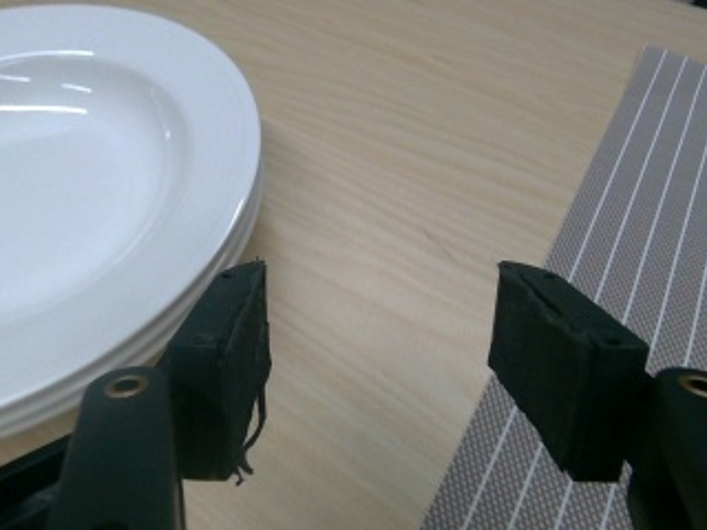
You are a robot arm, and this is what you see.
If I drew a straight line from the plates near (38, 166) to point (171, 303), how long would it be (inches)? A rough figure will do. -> 5
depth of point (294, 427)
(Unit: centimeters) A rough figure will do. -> 17
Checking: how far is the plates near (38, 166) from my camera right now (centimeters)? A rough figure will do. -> 22
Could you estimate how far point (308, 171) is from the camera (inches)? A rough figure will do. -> 10
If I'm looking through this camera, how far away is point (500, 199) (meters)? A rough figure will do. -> 0.24
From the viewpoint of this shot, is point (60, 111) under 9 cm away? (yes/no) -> no
